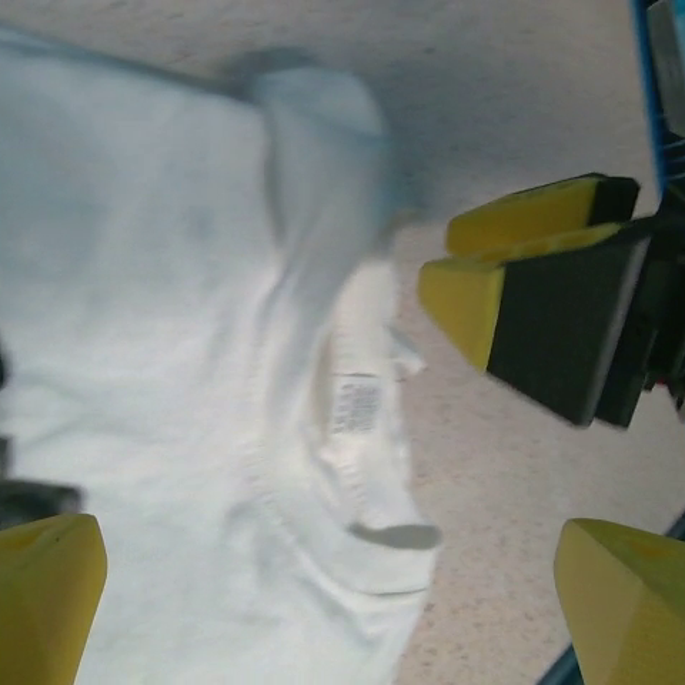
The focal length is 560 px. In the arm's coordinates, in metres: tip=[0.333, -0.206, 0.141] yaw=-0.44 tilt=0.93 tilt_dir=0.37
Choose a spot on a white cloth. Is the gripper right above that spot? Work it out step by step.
White cloth: pixel (167, 246)
Spot straight below the gripper: (90, 487)
Gap right in the picture ≈ 0.019 m
Gap up in the picture ≈ 0.082 m
Picture right, in the arm's axes = (cos(yaw), sin(yaw)) = (cos(-0.44), sin(-0.44)) = (0.905, -0.426)
Picture up, in the arm's axes = (-sin(yaw), cos(yaw)) = (0.426, 0.905)
Move = gap right × picture right + gap up × picture up = 0.019 × (0.905, -0.426) + 0.082 × (0.426, 0.905) = (0.052, 0.066) m
Goal = tip + move = (0.333, -0.206) + (0.052, 0.066) = (0.385, -0.140) m
Length of the move = √(0.052² + 0.066²) = 0.084 m
Lined up (within 0.02 m)? 0.084 ≥ 0.02, so no
